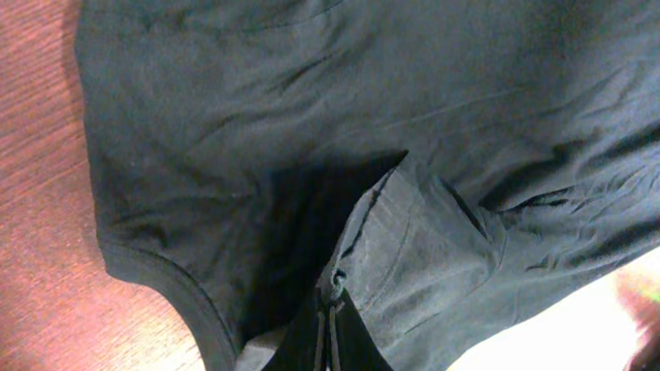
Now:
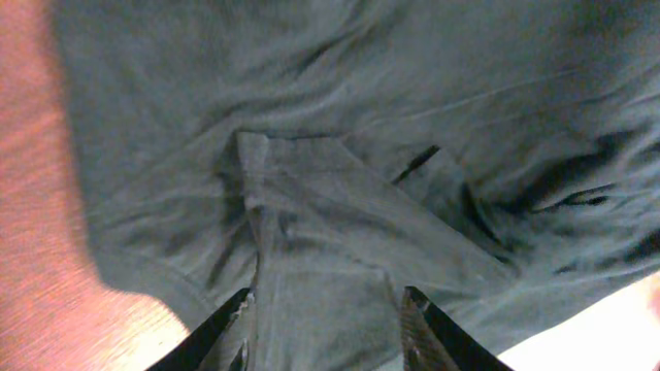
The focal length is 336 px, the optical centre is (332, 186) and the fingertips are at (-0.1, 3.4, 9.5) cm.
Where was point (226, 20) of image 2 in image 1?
[221, 45]
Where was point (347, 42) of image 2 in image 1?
[324, 64]
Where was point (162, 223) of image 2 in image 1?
[162, 220]
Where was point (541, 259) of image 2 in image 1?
[513, 254]
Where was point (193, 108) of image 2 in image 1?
[192, 120]
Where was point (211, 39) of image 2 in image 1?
[209, 62]
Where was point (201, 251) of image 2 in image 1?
[198, 247]
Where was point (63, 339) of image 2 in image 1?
[71, 327]
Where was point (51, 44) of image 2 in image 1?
[71, 66]
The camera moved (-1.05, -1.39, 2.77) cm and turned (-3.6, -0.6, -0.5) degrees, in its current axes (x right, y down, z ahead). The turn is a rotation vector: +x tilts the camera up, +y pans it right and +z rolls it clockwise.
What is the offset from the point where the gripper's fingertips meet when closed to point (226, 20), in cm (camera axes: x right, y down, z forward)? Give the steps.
In image 1: (221, 45)
Lens distortion: small
Without the rotation = (221, 45) rotated by (3.6, 0.6, 0.5) degrees = (223, 19)
Disparity in x = 223 - 226 = -3 px, too small to triangulate
Depth by eye ~ 18.0 cm
Right of the camera = (x - centre x) * depth / focal length = (226 - 332) * 18.0 / 336 = -5.7 cm
Down from the camera = (y - centre y) * depth / focal length = (20 - 186) * 18.0 / 336 = -8.9 cm
From the fingertips = (right, down, depth) - fingertips = (-5.7, -8.9, 18.0) - (-0.1, 3.4, 9.5) = (-5.6, -12.3, 8.5) cm
Between the fingers? no
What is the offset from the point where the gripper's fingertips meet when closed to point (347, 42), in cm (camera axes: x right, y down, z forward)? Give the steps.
In image 1: (324, 64)
Lens distortion: small
Without the rotation = (324, 64) rotated by (3.6, 0.6, 0.5) degrees = (329, 39)
Disparity in x = 329 - 347 = -18 px
Pixels from centre = 329 - 332 = -3 px
Depth = (focal length * move right - pixels from centre * move ahead) / disparity = (336 * (-1.05) - (-3) * 2.77) / (-18) = (-352.8 - (-8.31)) / (-18) = -344.49 / (-18) = 19.1 cm
Right of the camera = (x - centre x) * depth / focal length = (347 - 332) * 19.1 / 336 = 0.9 cm
Down from the camera = (y - centre y) * depth / focal length = (42 - 186) * 19.1 / 336 = -8.2 cm
From the fingertips = (right, down, depth) - fingertips = (0.9, -8.2, 19.1) - (-0.1, 3.4, 9.5) = (1.0, -11.6, 9.6) cm
Between the fingers? no
